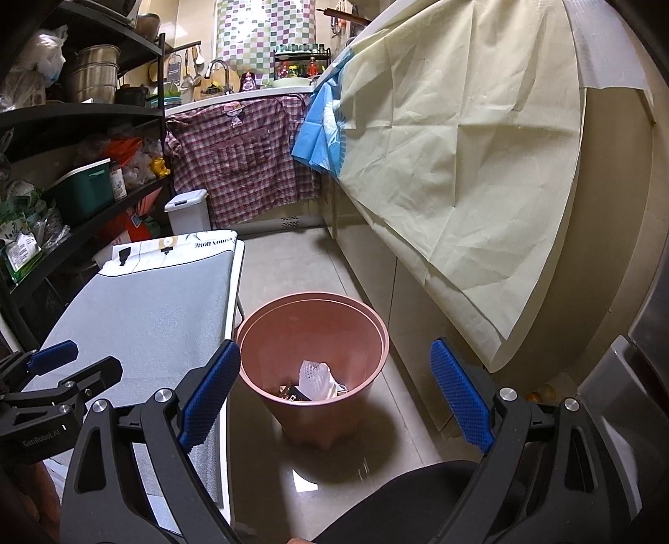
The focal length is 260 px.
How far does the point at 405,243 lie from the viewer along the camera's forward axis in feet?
1.077

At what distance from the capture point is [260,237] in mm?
1419

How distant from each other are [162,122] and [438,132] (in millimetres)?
1372

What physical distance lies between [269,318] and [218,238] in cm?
30.0

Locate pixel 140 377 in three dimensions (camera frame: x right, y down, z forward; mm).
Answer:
(-274, 145, 266)

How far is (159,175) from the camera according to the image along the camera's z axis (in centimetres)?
104.1

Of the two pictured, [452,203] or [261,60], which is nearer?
[452,203]

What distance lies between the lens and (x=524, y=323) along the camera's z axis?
0.497 ft

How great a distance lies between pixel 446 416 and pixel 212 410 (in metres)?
0.423

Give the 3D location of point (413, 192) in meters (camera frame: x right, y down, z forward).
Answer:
(0.102, -0.105, 0.307)

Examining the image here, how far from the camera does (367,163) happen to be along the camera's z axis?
0.455 m

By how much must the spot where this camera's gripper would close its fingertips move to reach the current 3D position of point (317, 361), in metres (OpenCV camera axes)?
(-0.038, 0.156, 0.420)

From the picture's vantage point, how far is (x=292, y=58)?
127.2 cm

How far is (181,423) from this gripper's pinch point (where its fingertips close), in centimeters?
8.6

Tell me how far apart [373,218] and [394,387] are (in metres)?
0.424

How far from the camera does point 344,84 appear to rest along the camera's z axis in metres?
0.471

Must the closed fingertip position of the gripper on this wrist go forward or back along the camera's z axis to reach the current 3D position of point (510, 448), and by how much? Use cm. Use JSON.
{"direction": "back", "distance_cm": 8.5}

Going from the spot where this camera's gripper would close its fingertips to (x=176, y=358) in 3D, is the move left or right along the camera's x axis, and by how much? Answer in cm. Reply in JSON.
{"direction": "left", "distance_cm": 22.5}

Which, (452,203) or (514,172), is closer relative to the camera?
(514,172)

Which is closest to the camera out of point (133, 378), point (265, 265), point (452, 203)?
point (452, 203)

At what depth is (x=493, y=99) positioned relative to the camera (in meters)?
0.155

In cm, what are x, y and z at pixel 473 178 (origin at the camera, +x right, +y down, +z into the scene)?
(13.0, -8.9, 20.3)

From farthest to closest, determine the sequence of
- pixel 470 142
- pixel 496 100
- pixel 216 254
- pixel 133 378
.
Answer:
pixel 216 254 > pixel 133 378 > pixel 470 142 > pixel 496 100

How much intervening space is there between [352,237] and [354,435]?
1.969ft

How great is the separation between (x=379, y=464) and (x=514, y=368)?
36.9 cm

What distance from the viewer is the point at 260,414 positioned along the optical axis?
1.735 ft

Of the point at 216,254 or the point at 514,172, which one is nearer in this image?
the point at 514,172
